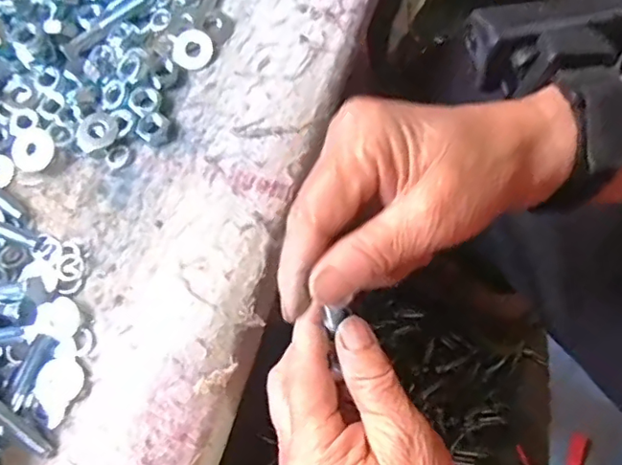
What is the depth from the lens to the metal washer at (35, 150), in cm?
29.8
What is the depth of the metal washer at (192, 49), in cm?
31.3
